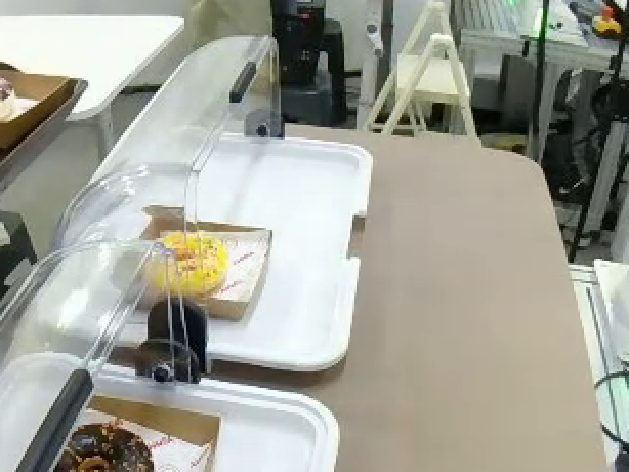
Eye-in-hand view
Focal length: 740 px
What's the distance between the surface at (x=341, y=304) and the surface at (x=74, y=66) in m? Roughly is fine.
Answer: 0.9
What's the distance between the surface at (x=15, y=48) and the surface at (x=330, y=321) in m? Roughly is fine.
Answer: 1.0
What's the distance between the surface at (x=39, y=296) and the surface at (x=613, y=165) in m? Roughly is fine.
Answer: 2.4
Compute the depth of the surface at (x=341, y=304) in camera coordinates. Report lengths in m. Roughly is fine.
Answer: 0.7
